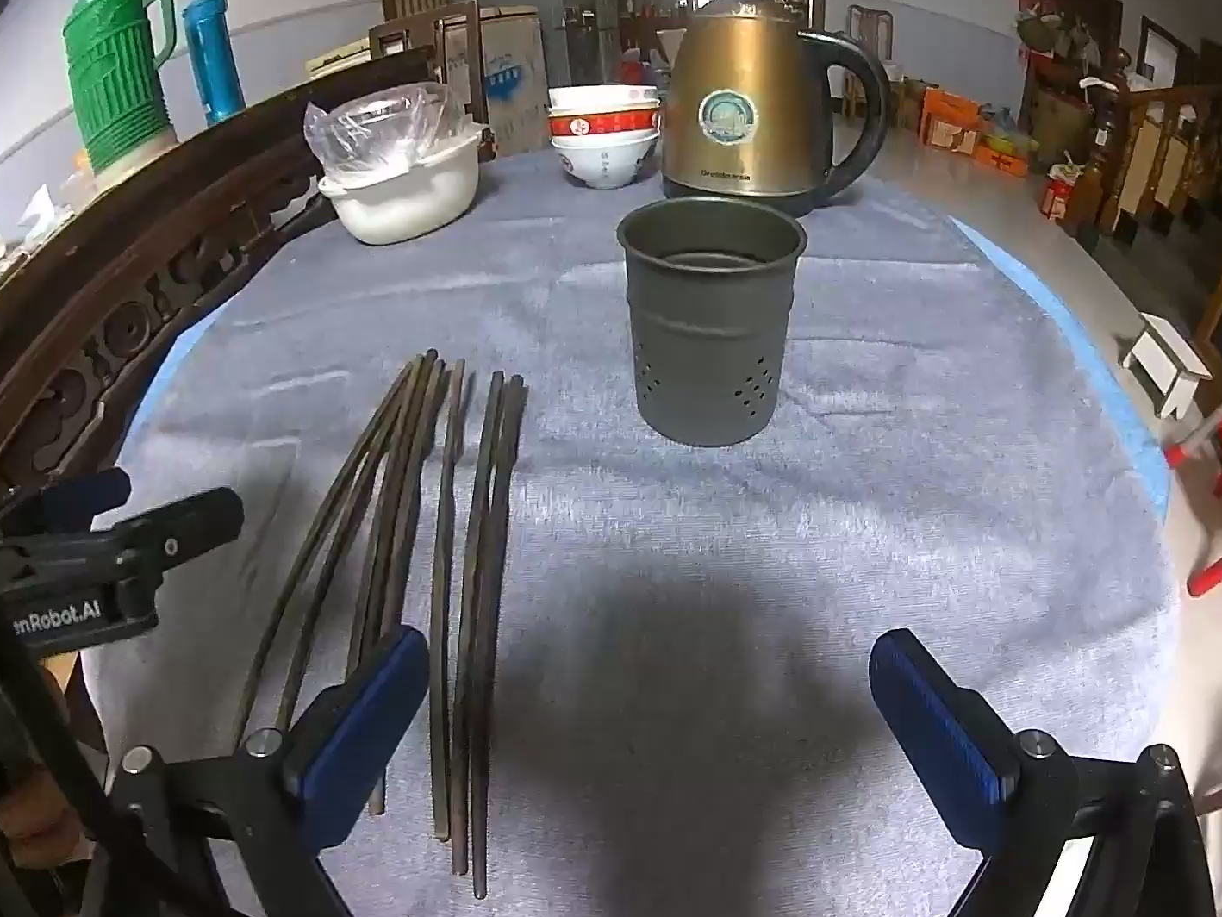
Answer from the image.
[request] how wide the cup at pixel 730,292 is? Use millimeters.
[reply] 70 mm
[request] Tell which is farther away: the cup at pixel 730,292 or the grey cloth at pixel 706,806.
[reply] the cup
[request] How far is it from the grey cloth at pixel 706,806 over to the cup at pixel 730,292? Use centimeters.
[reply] 18.9 cm
